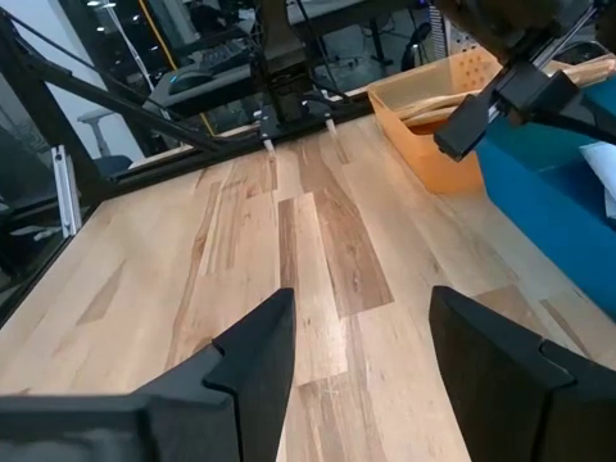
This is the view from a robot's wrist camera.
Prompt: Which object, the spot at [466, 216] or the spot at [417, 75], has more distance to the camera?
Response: spot at [417, 75]

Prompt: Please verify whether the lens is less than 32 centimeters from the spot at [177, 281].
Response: no

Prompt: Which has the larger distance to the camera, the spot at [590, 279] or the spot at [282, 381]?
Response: spot at [590, 279]

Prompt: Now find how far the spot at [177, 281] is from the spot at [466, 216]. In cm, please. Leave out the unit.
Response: 29.4

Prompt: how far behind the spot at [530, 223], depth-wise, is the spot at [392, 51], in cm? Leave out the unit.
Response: 353.7

